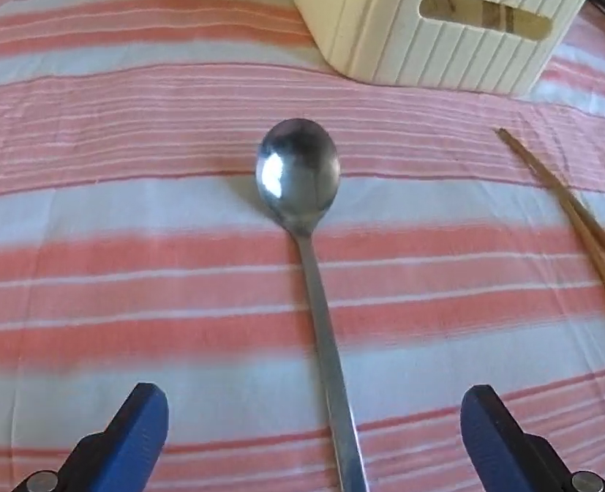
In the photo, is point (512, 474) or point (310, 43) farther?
point (310, 43)

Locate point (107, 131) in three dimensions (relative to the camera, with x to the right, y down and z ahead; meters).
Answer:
(-0.091, -0.054, 0.192)

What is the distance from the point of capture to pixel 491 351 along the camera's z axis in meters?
0.164

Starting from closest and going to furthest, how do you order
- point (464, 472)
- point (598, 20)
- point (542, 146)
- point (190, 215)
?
point (464, 472) → point (190, 215) → point (542, 146) → point (598, 20)

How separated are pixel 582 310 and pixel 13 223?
0.257m

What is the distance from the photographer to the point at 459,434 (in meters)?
0.144

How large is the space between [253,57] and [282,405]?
0.189 meters

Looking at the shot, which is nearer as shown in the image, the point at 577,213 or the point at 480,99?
the point at 577,213

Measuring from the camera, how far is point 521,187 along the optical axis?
0.224m

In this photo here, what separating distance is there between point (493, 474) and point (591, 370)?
0.394 ft

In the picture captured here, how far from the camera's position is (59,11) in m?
0.245

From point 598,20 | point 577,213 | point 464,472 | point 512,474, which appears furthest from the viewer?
point 598,20

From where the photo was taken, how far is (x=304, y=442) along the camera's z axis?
5.30 inches

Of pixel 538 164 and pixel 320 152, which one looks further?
pixel 538 164

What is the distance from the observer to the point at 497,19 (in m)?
0.219

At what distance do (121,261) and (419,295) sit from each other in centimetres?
11.5

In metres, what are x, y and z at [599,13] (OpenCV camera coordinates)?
(0.437, -0.354, 0.500)

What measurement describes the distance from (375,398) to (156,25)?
24.2 cm

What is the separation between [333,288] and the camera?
0.552ft

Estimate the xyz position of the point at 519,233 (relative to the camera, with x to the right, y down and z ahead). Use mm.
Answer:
(106, -7, 203)

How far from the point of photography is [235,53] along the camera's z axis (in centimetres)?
24.1

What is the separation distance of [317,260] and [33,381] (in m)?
0.114

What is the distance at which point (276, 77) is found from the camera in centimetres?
23.5
